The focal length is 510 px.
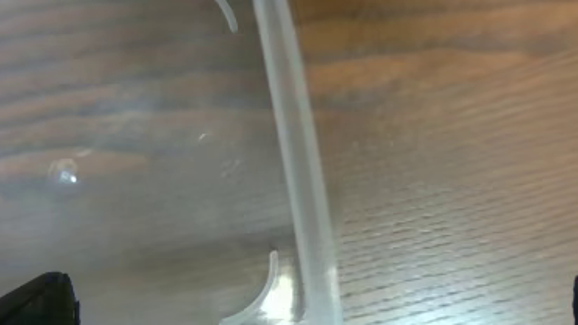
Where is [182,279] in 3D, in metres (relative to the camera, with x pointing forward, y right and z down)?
(0.220, -0.043, 0.048)

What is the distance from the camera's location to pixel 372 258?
8.49 inches

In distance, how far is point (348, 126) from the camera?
20.8 centimetres

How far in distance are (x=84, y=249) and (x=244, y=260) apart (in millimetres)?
65

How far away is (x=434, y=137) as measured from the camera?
0.21 m

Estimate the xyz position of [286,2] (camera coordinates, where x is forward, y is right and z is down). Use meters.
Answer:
(0.201, -0.001, -0.065)

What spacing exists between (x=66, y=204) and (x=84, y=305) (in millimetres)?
43

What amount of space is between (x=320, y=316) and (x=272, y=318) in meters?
0.02

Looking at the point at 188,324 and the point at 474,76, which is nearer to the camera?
the point at 474,76

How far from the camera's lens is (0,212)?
0.22 m

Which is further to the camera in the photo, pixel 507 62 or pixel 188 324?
pixel 188 324

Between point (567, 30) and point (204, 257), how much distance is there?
0.591ft

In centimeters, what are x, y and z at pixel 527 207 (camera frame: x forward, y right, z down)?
(21.0, 10.3, 2.0)

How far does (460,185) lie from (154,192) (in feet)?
0.42

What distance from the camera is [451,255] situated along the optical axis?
21.4cm

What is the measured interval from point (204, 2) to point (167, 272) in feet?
0.37

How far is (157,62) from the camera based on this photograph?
0.21 metres

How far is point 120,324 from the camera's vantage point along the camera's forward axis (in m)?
0.22

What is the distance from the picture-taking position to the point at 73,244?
219 millimetres

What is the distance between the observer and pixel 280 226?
21.5cm
